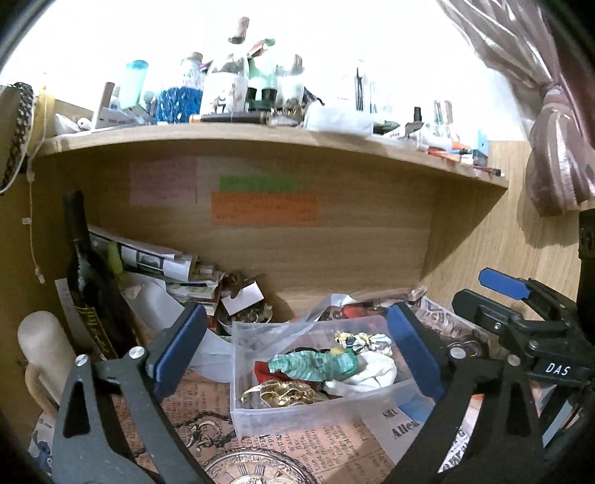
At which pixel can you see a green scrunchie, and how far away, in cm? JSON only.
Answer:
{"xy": [316, 363], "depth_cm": 24.2}

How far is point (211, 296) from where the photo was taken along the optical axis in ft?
1.070

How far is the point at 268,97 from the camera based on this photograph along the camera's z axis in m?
0.264

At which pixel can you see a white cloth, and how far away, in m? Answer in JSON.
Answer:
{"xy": [372, 372], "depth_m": 0.254}

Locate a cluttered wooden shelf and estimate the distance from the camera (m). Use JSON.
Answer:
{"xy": [260, 134], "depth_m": 0.192}

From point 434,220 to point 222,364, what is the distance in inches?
22.48

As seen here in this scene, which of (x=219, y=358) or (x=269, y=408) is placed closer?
(x=269, y=408)

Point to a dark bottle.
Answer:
(89, 276)

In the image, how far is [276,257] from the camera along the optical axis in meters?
0.463

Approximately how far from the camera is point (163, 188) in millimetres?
373

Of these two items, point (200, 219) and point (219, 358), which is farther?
point (200, 219)

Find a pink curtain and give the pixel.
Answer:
(558, 149)

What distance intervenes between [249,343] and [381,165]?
0.375 m

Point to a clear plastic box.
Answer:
[294, 411]

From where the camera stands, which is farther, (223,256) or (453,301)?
(223,256)

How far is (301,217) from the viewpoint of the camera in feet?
1.478

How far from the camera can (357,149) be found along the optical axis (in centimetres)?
21.5

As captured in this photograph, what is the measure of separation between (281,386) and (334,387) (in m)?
0.089

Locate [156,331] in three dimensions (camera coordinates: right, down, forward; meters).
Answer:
(-0.207, 0.132, 0.268)

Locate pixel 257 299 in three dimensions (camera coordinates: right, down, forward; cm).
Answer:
(-7.1, 10.6, 39.7)

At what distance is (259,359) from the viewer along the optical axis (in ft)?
1.118

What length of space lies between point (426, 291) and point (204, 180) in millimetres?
594

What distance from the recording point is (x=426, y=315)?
0.491 meters
